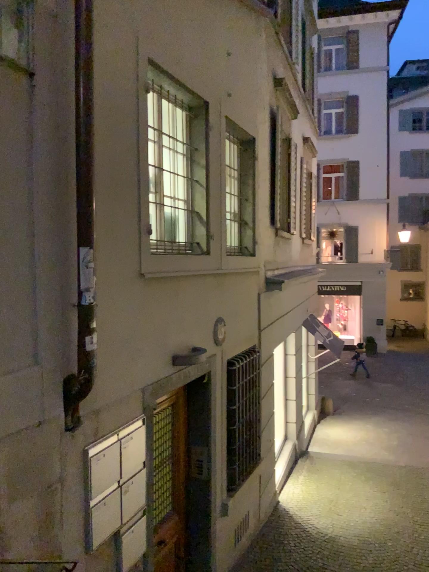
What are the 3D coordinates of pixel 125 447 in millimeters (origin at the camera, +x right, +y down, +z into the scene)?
(-583, 1102, 3119)

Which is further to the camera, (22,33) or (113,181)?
(113,181)

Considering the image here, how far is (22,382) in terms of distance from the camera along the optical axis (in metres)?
2.30

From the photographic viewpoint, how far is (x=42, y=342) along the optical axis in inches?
95.1

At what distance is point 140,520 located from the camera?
3322 millimetres

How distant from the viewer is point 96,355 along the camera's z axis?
9.45ft

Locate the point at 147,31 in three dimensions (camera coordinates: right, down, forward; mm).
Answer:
(-465, -1746, 3324)

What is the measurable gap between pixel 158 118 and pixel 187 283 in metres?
1.36

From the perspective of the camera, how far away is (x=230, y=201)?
16.4 feet

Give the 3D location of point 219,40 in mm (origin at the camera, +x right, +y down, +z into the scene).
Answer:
(53, -2346, 4633)

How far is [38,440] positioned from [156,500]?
1.90 metres

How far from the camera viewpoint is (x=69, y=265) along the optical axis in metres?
2.56

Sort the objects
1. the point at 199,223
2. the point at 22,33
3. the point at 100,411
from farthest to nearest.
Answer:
the point at 199,223, the point at 100,411, the point at 22,33

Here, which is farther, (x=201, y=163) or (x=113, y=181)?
(x=201, y=163)

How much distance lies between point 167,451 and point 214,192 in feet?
7.96

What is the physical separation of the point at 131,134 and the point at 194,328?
5.72 feet

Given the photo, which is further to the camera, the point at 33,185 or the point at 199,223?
the point at 199,223

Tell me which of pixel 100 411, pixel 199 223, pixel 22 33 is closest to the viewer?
pixel 22 33

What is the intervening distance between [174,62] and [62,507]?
3.19 m

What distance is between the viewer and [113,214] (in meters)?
3.02

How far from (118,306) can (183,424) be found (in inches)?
69.4

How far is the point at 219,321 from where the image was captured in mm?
4605

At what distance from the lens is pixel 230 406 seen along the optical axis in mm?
4922
